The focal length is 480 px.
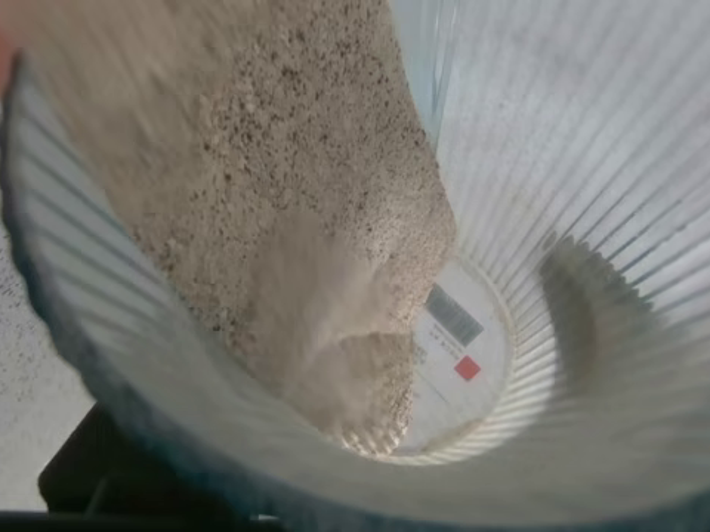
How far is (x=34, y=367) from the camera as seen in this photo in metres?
0.33

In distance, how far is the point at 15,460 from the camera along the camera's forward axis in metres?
0.40

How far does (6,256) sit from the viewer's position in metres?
0.23

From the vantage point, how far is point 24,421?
36.7 centimetres

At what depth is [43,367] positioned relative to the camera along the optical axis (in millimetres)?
340

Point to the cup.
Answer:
(632,222)
